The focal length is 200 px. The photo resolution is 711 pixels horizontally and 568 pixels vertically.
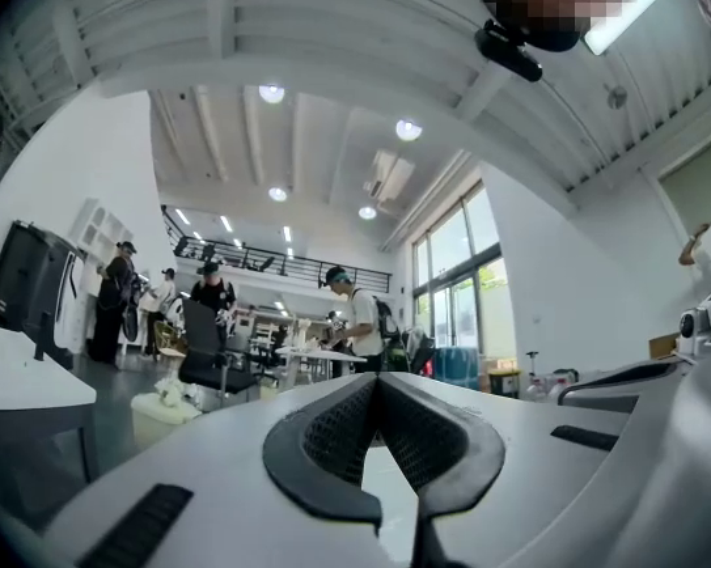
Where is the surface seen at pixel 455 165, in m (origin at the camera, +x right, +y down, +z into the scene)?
(2.108, -2.555, 3.535)

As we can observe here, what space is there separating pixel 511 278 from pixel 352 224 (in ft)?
17.610

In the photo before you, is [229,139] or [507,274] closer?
[507,274]

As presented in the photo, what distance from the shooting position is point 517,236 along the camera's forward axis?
2.407 m

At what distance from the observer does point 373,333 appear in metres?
1.668

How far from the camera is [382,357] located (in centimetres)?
165.7

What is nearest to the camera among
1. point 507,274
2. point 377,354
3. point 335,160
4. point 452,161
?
point 377,354

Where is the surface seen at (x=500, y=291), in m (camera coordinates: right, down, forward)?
(2.563, 0.146, 2.988)

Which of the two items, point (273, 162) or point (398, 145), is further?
point (273, 162)

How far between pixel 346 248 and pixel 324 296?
1.872 m

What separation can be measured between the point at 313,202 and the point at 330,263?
7.472 feet

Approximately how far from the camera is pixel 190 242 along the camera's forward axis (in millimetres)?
5812

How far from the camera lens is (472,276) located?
3.634 meters

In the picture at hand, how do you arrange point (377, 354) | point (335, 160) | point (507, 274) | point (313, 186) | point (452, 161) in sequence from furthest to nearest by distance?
point (313, 186)
point (335, 160)
point (452, 161)
point (507, 274)
point (377, 354)

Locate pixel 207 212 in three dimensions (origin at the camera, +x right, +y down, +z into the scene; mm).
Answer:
(-4922, -2301, 5545)

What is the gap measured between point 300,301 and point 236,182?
4693 mm

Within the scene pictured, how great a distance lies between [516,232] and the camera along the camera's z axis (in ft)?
7.948

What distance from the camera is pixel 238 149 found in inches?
186.78

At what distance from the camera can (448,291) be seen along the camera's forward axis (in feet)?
14.270

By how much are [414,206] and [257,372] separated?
533.9cm

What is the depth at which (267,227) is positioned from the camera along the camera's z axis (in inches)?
242.02

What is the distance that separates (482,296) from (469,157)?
2.909 m
